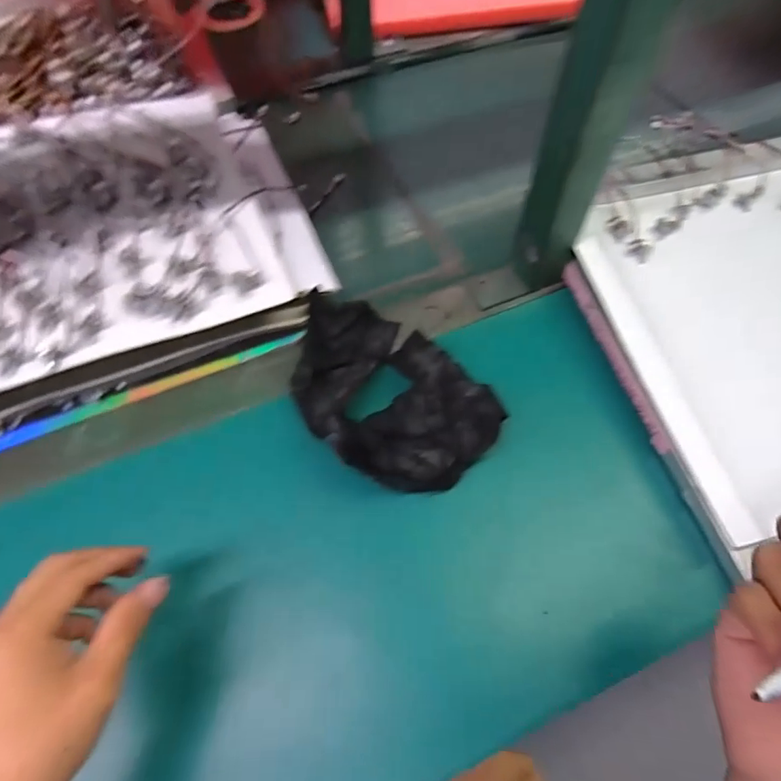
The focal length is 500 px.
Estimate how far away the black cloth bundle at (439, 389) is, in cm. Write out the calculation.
Edges: (304, 334), (494, 445)
True size ≈ 18.4 cm
Apparent size = √((494 - 304)² + (445 - 334)²) = 220 px
Distance from the camera = focal length × true size / apparent size = 500 × 18.4 / 220 = 41.8 cm
